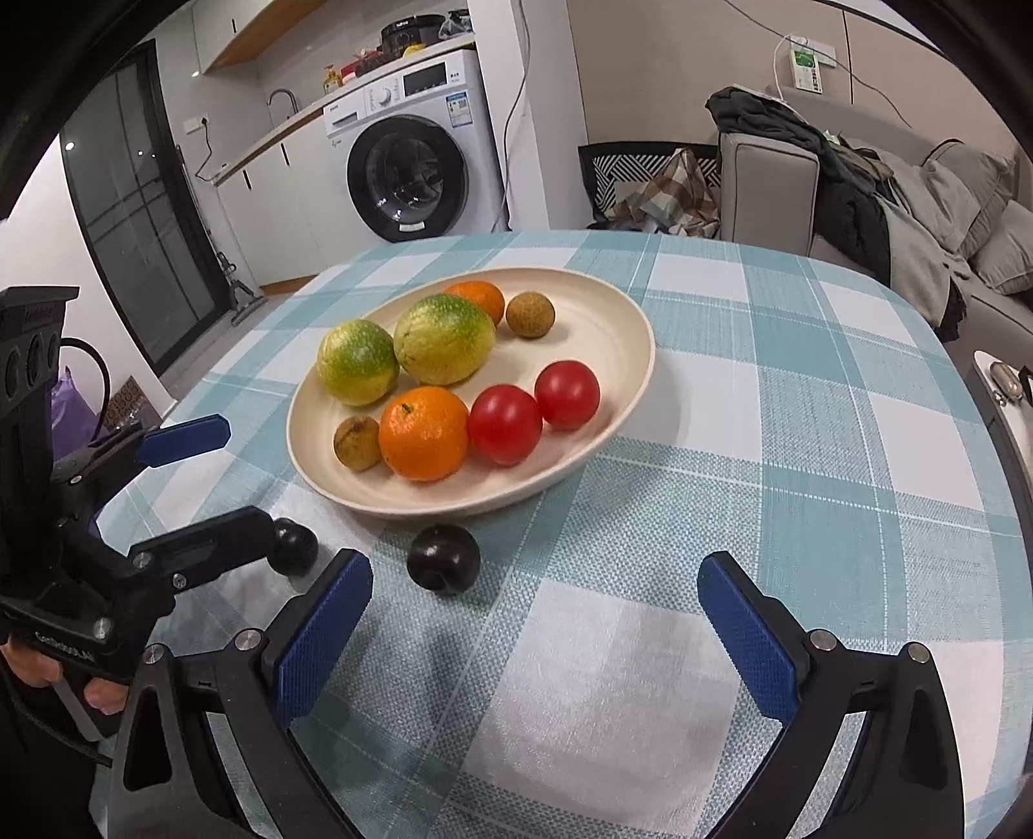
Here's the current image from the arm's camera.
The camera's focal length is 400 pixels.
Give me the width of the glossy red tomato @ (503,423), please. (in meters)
0.029
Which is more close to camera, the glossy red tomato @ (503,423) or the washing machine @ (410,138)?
glossy red tomato
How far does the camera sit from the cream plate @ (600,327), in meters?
0.219
